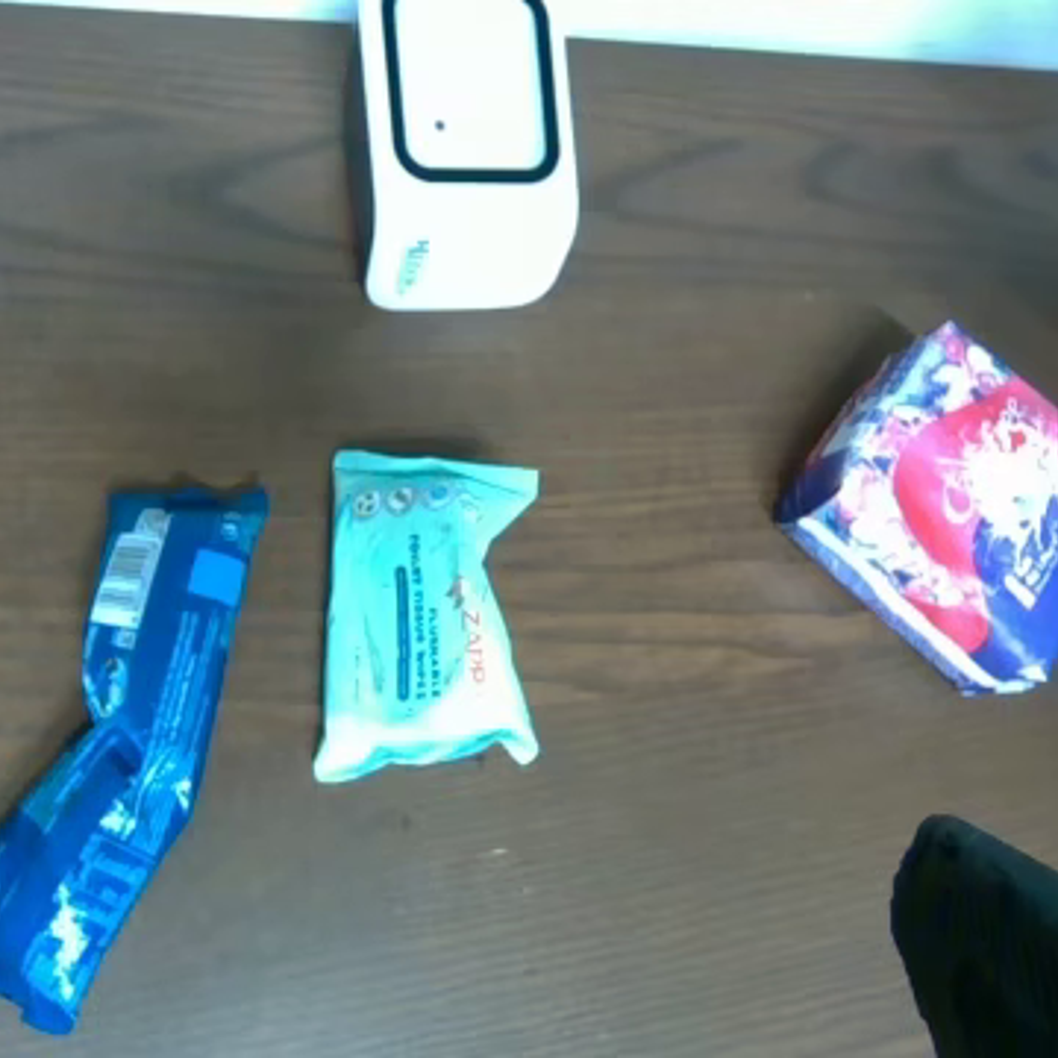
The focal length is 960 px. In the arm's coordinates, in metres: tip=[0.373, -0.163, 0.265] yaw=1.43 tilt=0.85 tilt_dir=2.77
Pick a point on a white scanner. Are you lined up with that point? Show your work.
White scanner: pixel (459, 83)
Where the gripper would land if lowered vertically: (237, 888)
Offset right in the picture ≈ 0.057 m
Offset up in the picture ≈ 0.305 m
Picture right, in the arm's axes = (cos(yaw), sin(yaw)) = (cos(1.43), sin(1.43)) = (0.140, 0.990)
Picture up, in the arm's axes = (-sin(yaw), cos(yaw)) = (-0.990, 0.140)
Move = offset right * picture right + offset up * picture up = 0.057 * (0.140, 0.990) + 0.305 * (-0.990, 0.140) = (-0.294, 0.099) m
Target = tip + move = (0.373, -0.163) + (-0.294, 0.099) = (0.079, -0.064) m
Length of the move = sqrt((-0.294)^2 + 0.099^2) = 0.310 m
Lined up (within 0.02 m)? 0.310 >= 0.02, so no
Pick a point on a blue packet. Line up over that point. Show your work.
Blue packet: pixel (80, 847)
Where the gripper would land if lowered vertically: (237, 888)
Offset right in the picture ≈ -0.053 m
Offset up in the picture ≈ 0.011 m
Picture right, in the arm's axes = (cos(yaw), sin(yaw)) = (cos(1.43), sin(1.43)) = (0.140, 0.990)
Picture up, in the arm's axes = (-sin(yaw), cos(yaw)) = (-0.990, 0.140)
Move = offset right * picture right + offset up * picture up = -0.053 * (0.140, 0.990) + 0.011 * (-0.990, 0.140) = (-0.018, -0.051) m
Target = tip + move = (0.373, -0.163) + (-0.018, -0.051) = (0.355, -0.214) m
Length of the move = sqrt((-0.018)^2 + (-0.051)^2) = 0.054 m
Already lined up (within 0.02 m)? 0.054 >= 0.02, so no
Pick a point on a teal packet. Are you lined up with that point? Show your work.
Teal packet: pixel (424, 700)
Where the gripper would land if lowered vertically: (237, 888)
Offset right in the picture ≈ 0.058 m
Offset up in the picture ≈ 0.064 m
Picture right, in the arm's axes = (cos(yaw), sin(yaw)) = (cos(1.43), sin(1.43)) = (0.140, 0.990)
Picture up, in the arm's axes = (-sin(yaw), cos(yaw)) = (-0.990, 0.140)
Move = offset right * picture right + offset up * picture up = 0.058 * (0.140, 0.990) + 0.064 * (-0.990, 0.140) = (-0.055, 0.066) m
Target = tip + move = (0.373, -0.163) + (-0.055, 0.066) = (0.318, -0.097) m
Length of the move = sqrt((-0.055)^2 + 0.066^2) = 0.086 m
Lined up (within 0.02 m)? 0.086 >= 0.02, so no
